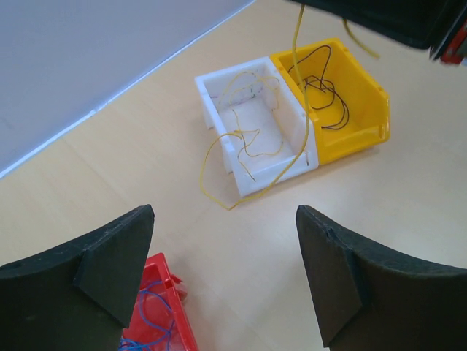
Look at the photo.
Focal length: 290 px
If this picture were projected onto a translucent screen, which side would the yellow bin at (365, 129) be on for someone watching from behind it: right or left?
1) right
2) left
2
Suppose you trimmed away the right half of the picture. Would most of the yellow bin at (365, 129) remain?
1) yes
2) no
2
